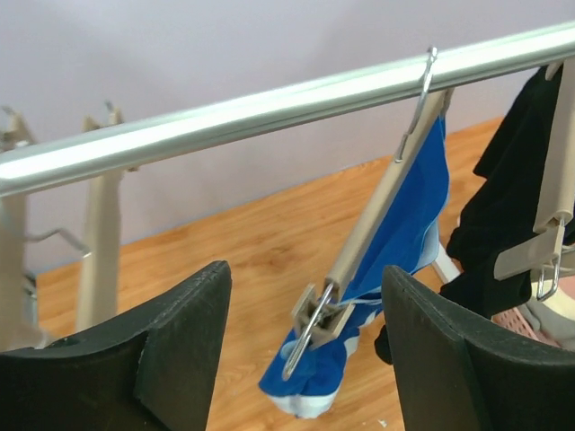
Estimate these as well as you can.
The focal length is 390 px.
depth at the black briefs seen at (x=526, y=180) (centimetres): 38
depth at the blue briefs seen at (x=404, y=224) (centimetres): 28
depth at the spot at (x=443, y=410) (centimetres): 8
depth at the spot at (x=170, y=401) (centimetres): 9
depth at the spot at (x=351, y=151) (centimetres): 82
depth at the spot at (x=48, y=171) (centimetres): 17
